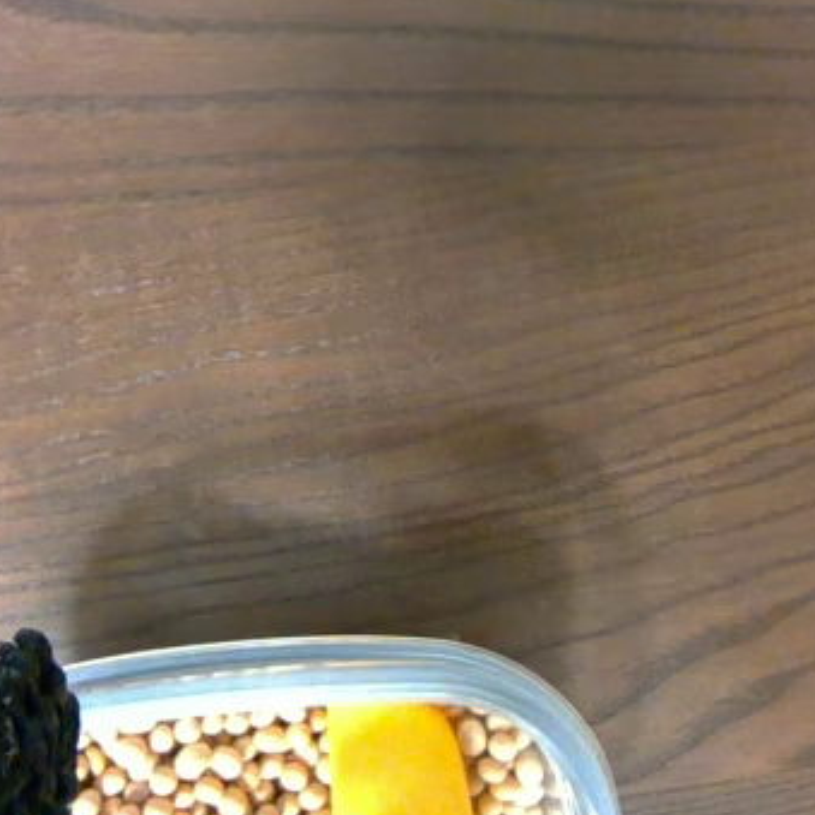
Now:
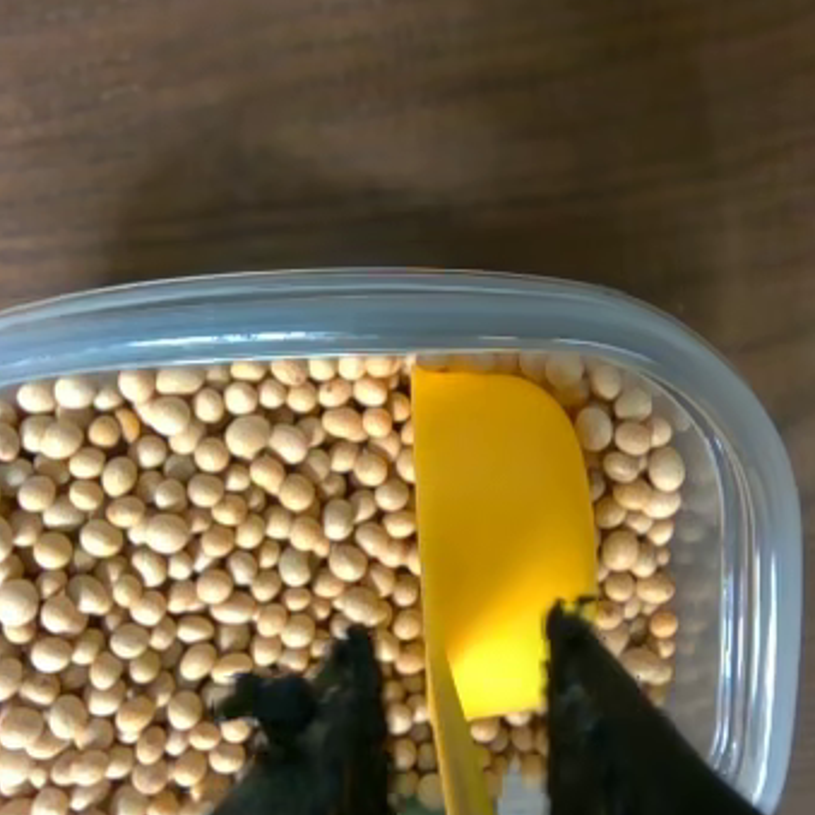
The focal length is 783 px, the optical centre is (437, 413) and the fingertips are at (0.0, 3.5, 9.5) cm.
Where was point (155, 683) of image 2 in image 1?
out of view
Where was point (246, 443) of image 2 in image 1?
[192, 767]
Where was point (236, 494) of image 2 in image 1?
[183, 810]
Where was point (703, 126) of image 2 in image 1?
[548, 465]
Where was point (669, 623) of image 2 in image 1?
out of view
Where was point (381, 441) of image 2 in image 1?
[302, 751]
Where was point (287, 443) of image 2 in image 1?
[225, 763]
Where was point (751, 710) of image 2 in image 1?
out of view
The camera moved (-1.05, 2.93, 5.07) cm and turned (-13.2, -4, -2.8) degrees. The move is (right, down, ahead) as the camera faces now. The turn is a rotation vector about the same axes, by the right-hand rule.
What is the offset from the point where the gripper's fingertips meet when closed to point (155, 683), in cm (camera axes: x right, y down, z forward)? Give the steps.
Same point in image 1: out of view, so can't triangulate
Depth ≈ 14.5 cm
Right of the camera = (x - centre x) * depth / focal length = (155 - 437) * 14.5 / 783 = -5.2 cm
Down from the camera = (y - centre y) * depth / focal length = (683 - 413) * 14.5 / 783 = 5.0 cm
Offset = (right, down, depth) - fingertips = (-5.2, 5.0, 14.5) - (0.0, 3.5, 9.5) = (-5.2, 1.5, 5.0) cm
Between the fingers? no
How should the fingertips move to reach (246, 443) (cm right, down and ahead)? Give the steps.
Same point in image 1: (192, 767)
Lens distortion: small
With the camera's turn undone = (192, 767) rotated by (13.2, 4, 2.8) degrees = (254, 553)
Shift in y = 553 - 443 = 110 px
Pixels from centre = 553 - 413 = 140 px
Depth = (focal length * move down - pixels from centre * move ahead) / shift = (783 * 2.93 - 140 * 5.07) / 110 = (2294.19 - 709.8) / 110 = 1584.39 / 110 = 14.4 cm
Right of the camera = (x - centre x) * depth / focal length = (246 - 437) * 14.4 / 783 = -3.5 cm
Down from the camera = (y - centre y) * depth / focal length = (443 - 413) * 14.4 / 783 = 0.6 cm
Offset = (right, down, depth) - fingertips = (-3.5, 0.6, 14.4) - (0.0, 3.5, 9.5) = (-3.5, -2.9, 4.9) cm
Between the fingers? no
